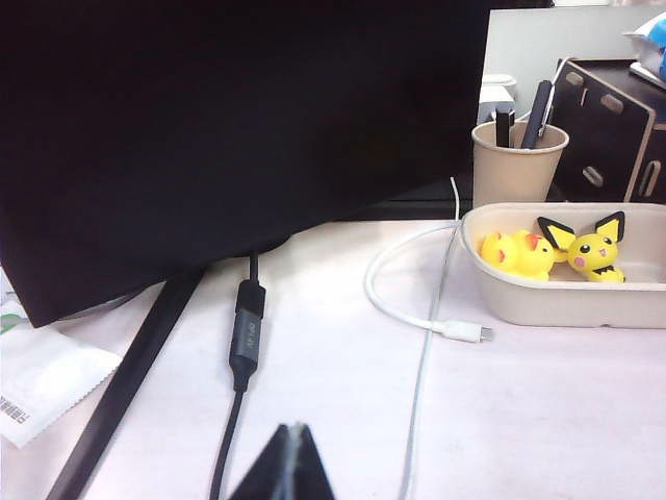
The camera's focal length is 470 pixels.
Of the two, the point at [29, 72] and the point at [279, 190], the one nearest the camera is the point at [29, 72].
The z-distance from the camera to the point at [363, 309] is 0.348m.
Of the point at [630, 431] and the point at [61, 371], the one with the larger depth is the point at [61, 371].
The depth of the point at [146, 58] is 0.249m.
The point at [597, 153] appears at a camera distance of 0.415m.
